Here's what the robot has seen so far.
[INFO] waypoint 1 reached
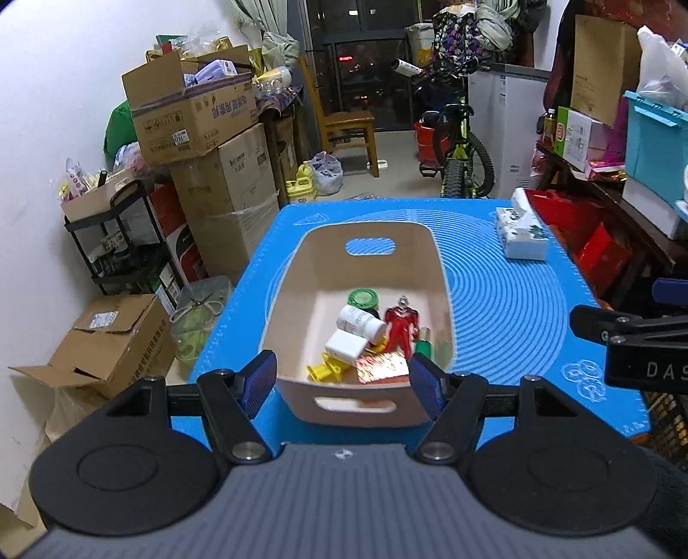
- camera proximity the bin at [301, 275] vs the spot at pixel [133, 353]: bin at [301, 275]
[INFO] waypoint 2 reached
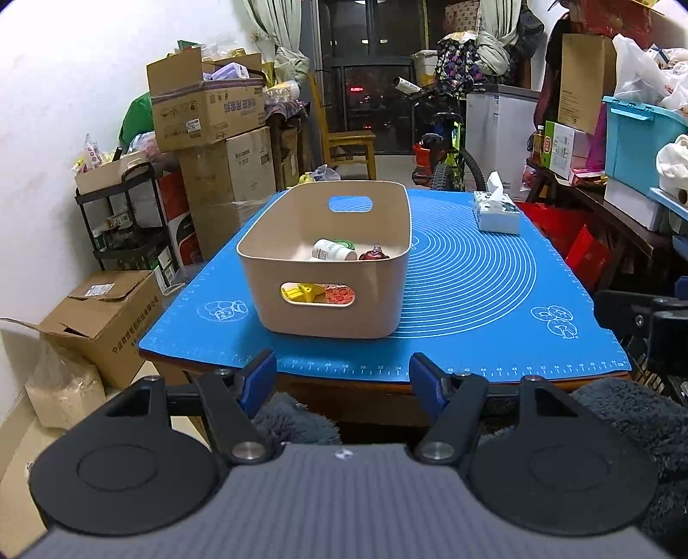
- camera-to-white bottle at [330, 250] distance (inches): 18
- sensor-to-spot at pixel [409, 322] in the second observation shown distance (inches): 16
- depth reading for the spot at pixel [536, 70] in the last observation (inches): 64
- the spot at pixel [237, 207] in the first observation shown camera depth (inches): 44
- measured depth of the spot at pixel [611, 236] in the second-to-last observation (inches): 34
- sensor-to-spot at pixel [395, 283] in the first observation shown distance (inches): 22
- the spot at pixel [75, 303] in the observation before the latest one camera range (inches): 37
